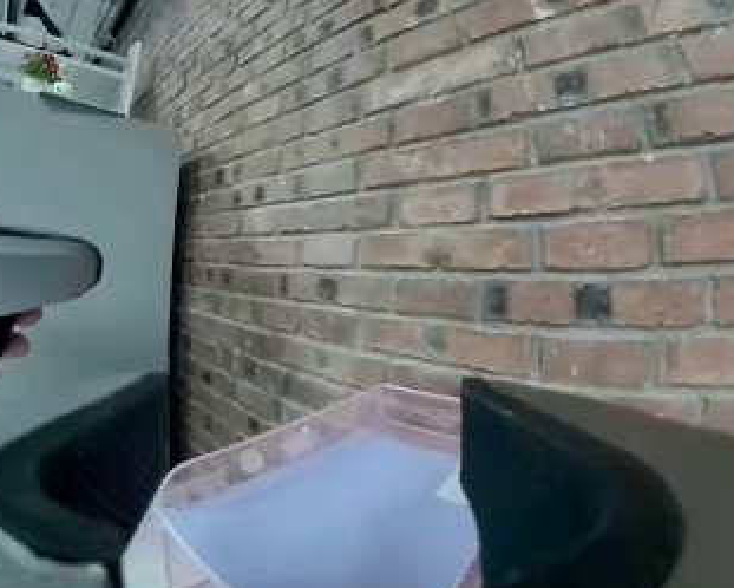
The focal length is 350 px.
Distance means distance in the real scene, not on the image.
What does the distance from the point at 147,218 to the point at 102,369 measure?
1.147ft

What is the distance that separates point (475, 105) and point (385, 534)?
462 millimetres

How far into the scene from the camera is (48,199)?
0.512 metres

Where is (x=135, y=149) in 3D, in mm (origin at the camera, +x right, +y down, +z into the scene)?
(-512, -302, 644)

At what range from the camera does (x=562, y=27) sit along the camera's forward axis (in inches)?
12.95

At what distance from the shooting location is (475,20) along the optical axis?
1.262ft

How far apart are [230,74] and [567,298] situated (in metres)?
0.838

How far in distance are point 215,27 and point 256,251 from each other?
69.6 centimetres

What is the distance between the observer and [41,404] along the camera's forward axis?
550 millimetres

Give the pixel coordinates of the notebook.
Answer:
(341,560)

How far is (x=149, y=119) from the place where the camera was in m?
1.038

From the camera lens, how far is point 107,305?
2.130 feet

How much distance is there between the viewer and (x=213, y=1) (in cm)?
77.3

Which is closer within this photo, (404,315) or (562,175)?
(562,175)

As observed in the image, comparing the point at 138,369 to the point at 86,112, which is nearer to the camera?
the point at 86,112

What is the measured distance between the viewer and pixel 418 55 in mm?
439

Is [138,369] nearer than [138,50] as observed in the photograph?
Yes

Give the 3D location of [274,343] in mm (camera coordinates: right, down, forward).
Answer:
(-167, 95, 659)
